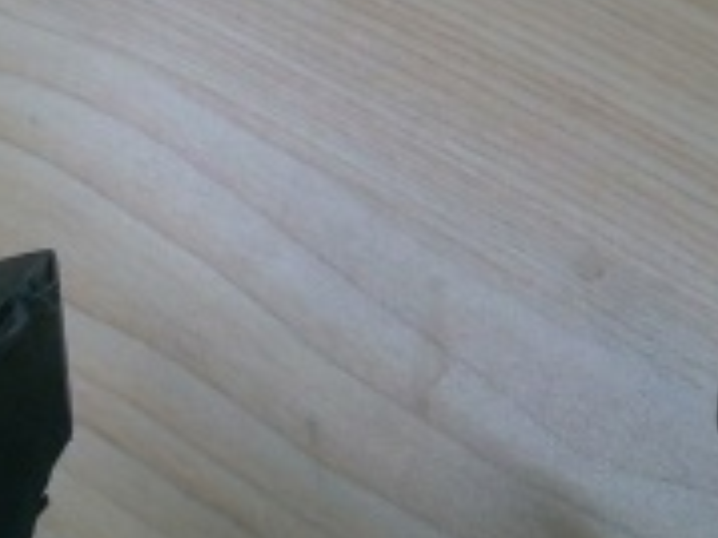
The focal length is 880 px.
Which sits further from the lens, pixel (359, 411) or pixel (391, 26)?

pixel (391, 26)

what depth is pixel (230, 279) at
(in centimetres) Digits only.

14.3

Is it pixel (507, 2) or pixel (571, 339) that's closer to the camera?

pixel (571, 339)

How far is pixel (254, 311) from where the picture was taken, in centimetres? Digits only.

14.0

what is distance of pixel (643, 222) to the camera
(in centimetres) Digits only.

15.0

